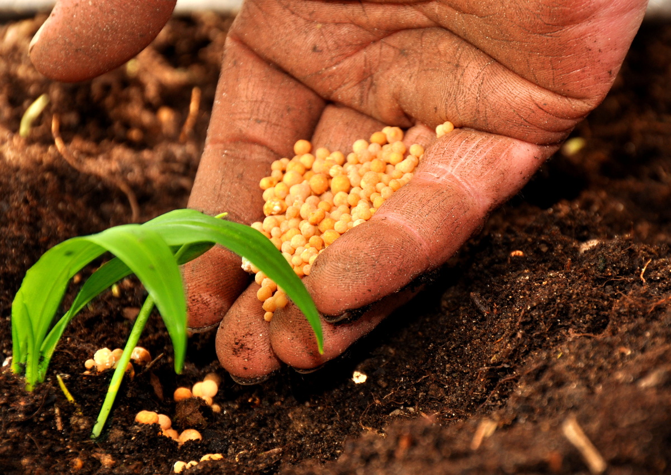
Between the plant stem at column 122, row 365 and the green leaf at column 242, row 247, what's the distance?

Approximately 4.9 cm.

